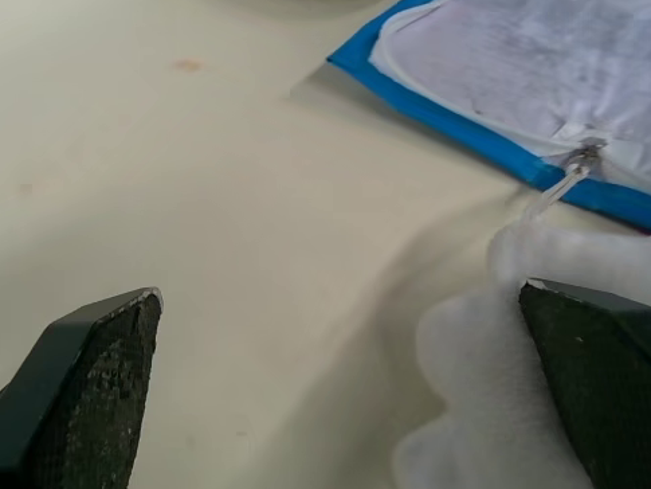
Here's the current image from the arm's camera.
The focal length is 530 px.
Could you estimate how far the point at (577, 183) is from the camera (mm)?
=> about 154 millimeters
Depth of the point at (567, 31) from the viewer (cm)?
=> about 20.2 centimeters
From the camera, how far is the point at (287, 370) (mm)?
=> about 120 millimeters
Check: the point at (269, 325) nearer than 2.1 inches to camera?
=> no
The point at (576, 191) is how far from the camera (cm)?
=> about 15.3 centimeters
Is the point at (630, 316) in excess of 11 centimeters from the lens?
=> no
